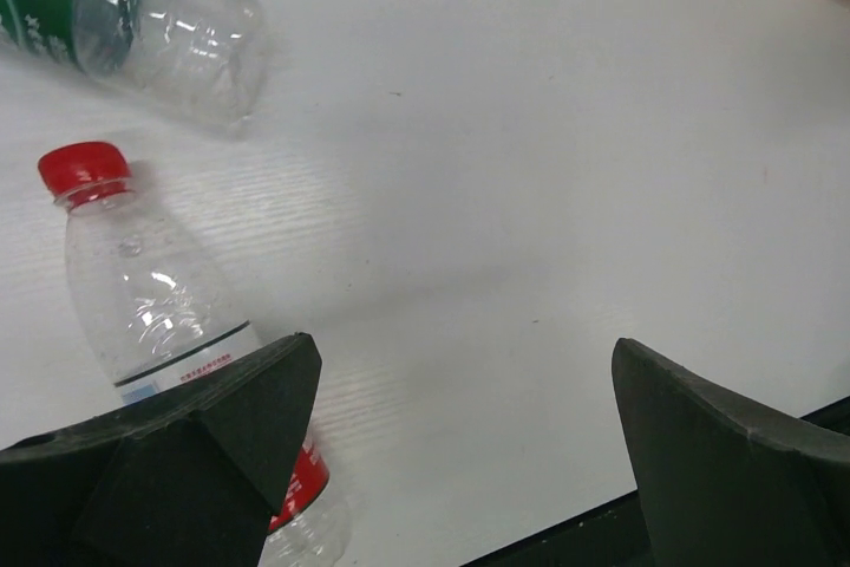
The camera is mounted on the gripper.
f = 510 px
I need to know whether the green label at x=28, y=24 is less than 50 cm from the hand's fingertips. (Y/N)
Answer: Y
